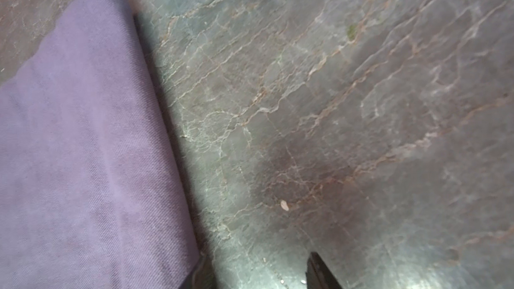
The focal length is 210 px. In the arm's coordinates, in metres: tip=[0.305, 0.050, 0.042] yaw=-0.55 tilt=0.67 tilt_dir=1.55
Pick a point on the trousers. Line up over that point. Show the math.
Trousers: pixel (71, 158)
Where the gripper would land: (273, 243)
Gap right in the image ≈ -0.164 m
Gap up in the image ≈ 0.049 m
Image right, in the arm's axes = (cos(yaw), sin(yaw)) = (cos(-0.55), sin(-0.55)) = (0.853, -0.523)
Image up, in the arm's axes = (-sin(yaw), cos(yaw)) = (0.523, 0.853)
Move = gap right × image right + gap up × image up = -0.164 × (0.853, -0.523) + 0.049 × (0.523, 0.853) = (-0.114, 0.128) m
New position = tip + move = (0.305, 0.050) + (-0.114, 0.128) = (0.191, 0.178) m
Length of the move = √((-0.114)² + 0.128²) = 0.171 m
Lined up to begin with (within 0.02 m)? 0.171 ≥ 0.02, so no
